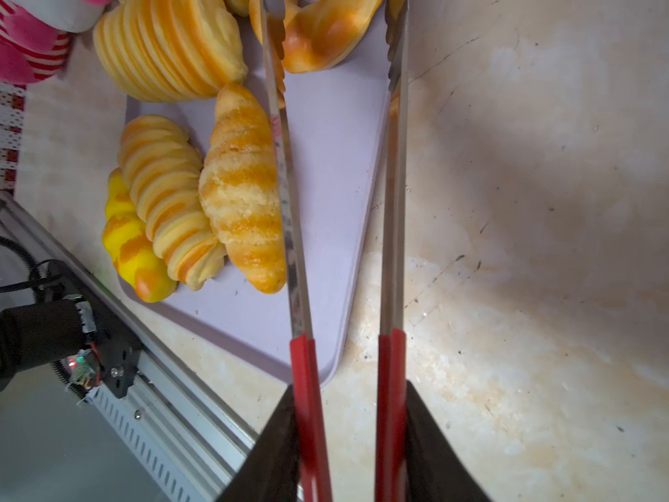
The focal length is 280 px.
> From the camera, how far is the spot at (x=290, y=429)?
Depth: 0.072 m.
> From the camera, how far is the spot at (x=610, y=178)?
Depth: 0.129 m.
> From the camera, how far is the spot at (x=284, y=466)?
Depth: 0.065 m.
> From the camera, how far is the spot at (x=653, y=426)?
Depth: 0.127 m.
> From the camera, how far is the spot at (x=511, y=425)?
Depth: 0.156 m.
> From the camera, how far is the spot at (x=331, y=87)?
Depth: 0.192 m.
